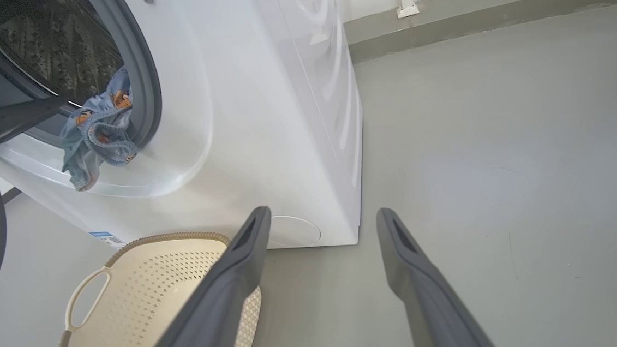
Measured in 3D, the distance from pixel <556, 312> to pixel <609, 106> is forty-one centimetres.
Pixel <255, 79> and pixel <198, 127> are eleven centimetres apart.
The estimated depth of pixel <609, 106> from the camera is forty-five centimetres.
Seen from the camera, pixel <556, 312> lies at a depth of thirty-one centimetres.
